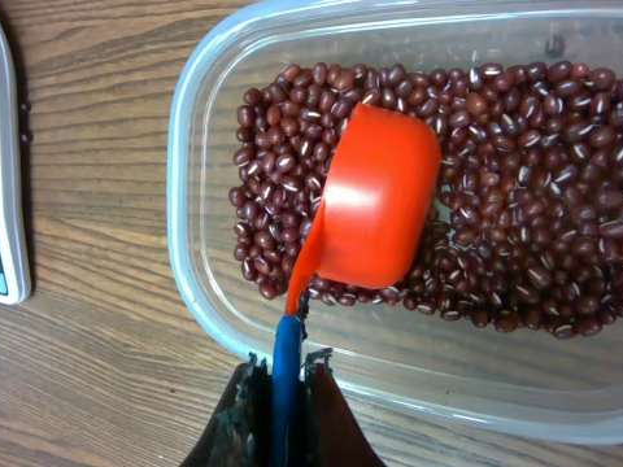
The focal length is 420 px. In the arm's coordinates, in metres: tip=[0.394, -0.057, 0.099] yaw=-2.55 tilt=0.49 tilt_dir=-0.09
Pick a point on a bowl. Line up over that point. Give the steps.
Bowl: pixel (613, 388)
Spot straight below the gripper: (373, 296)
Offset right in the image: about 0.089 m
Offset up in the image: about -0.034 m
Image right, in the arm's axes = (cos(yaw), sin(yaw)) = (cos(-2.55), sin(-2.55)) = (-0.830, -0.558)
Image up, in the arm's axes = (-sin(yaw), cos(yaw)) = (0.558, -0.830)
Move = offset right * image right + offset up * image up = 0.089 * (-0.830, -0.558) + (-0.034) * (0.558, -0.830) = (-0.093, -0.021) m
Goal = tip + move = (0.394, -0.057) + (-0.093, -0.021) = (0.301, -0.078) m
Distance to move = sqrt((-0.093)^2 + (-0.021)^2) = 0.095 m
Lined up before the move (within 0.02 m)? 0.095 >= 0.02, so no
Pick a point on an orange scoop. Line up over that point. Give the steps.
Orange scoop: pixel (361, 241)
Spot straight below the gripper: (373, 296)
Offset right in the image: about 0.004 m
Offset up in the image: about 0.027 m
Image right, in the arm's axes = (cos(yaw), sin(yaw)) = (cos(-2.55), sin(-2.55)) = (-0.830, -0.558)
Image up, in the arm's axes = (-sin(yaw), cos(yaw)) = (0.558, -0.830)
Move = offset right * image right + offset up * image up = 0.004 * (-0.830, -0.558) + 0.027 * (0.558, -0.830) = (0.012, -0.025) m
Goal = tip + move = (0.394, -0.057) + (0.012, -0.025) = (0.406, -0.082) m
Distance to move = sqrt(0.012^2 + (-0.025)^2) = 0.028 m
Lined up before the move (within 0.02 m)? 0.028 >= 0.02, so no
